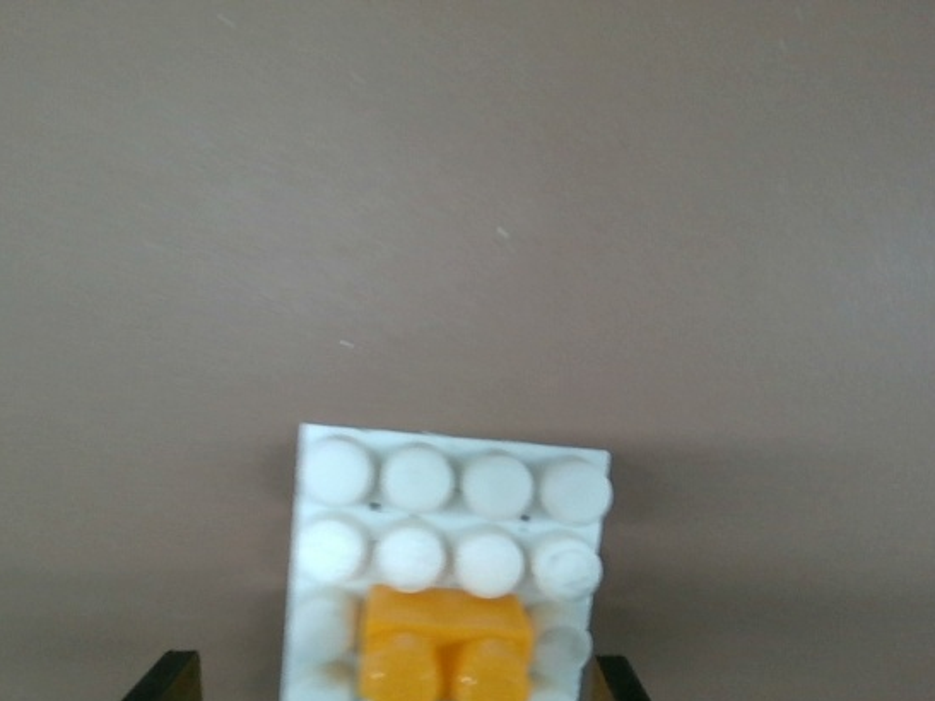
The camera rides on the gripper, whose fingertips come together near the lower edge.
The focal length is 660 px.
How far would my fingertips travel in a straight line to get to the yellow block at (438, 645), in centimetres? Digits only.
7.7

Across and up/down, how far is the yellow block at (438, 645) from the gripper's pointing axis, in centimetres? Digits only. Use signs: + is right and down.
[0.9, 2.6]

